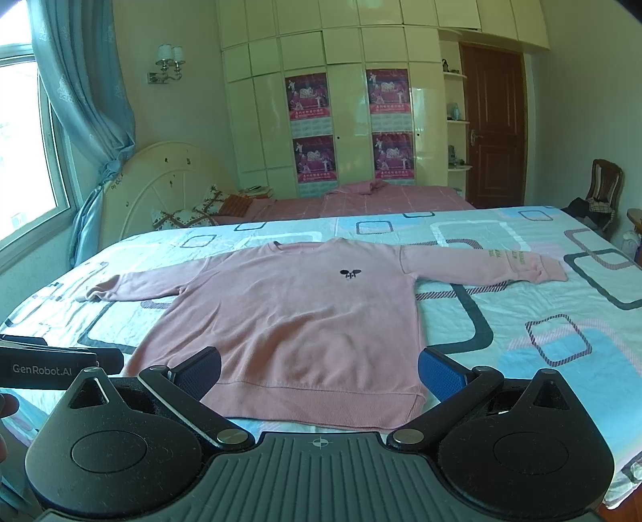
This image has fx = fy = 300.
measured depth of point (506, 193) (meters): 3.01
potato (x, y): Potato not visible
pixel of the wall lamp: (169, 60)
